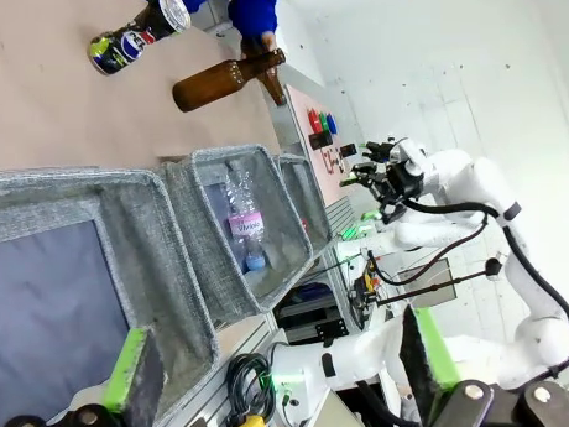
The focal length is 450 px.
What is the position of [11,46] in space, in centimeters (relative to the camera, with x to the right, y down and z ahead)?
(-28.2, -17.4, 38.3)

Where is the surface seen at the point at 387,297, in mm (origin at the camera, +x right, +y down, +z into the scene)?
(635, 514, 2672)

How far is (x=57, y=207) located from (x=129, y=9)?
0.405m

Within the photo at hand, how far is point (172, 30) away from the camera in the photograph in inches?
19.48

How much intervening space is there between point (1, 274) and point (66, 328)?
0.084 m

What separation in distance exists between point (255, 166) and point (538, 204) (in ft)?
10.344

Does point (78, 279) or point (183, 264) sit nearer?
point (78, 279)

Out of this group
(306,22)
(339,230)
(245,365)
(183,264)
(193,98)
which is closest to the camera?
(183,264)

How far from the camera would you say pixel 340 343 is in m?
1.014

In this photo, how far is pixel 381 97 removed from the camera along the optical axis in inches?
134.60

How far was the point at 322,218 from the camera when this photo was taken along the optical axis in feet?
3.642

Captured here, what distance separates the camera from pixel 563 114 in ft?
9.716

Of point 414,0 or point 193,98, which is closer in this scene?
point 193,98

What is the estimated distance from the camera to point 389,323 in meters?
1.020

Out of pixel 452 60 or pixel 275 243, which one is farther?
pixel 452 60

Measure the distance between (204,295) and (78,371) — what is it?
19.7 centimetres

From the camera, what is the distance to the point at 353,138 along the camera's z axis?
11.662ft

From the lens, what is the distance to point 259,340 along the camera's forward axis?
106.8 centimetres

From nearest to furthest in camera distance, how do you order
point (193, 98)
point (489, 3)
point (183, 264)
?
point (183, 264) → point (193, 98) → point (489, 3)

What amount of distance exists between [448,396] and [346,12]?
3678 mm

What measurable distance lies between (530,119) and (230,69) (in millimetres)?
3155

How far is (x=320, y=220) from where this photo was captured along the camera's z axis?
1.115 metres

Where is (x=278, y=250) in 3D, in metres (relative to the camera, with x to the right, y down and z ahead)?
(-0.010, 0.067, 0.802)
